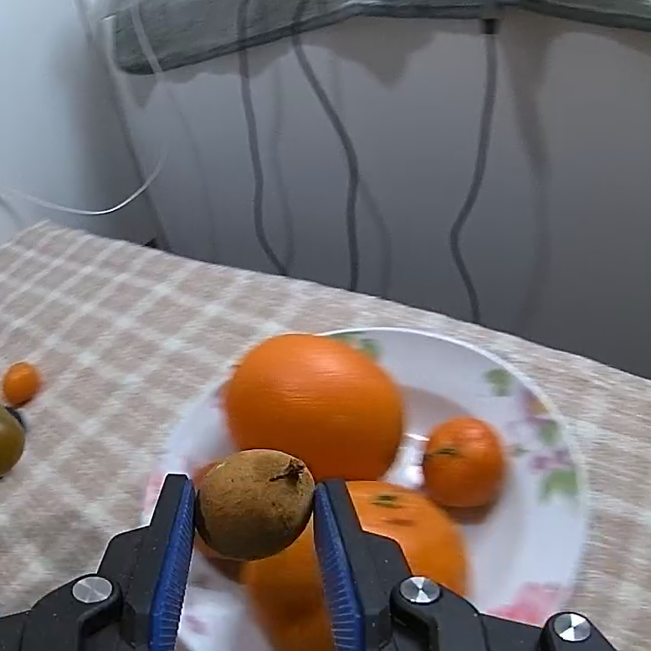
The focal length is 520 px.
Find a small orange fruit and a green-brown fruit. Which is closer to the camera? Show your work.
Small orange fruit: pixel (465, 458), depth ≈ 18.6 cm
Green-brown fruit: pixel (256, 496), depth ≈ 11.6 cm
Depths: 11.6 < 18.6
Closer to the camera: green-brown fruit
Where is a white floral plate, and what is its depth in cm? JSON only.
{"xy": [526, 545], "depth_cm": 16.8}
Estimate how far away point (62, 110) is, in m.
0.53
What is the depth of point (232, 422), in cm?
20.6
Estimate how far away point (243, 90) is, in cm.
47.1
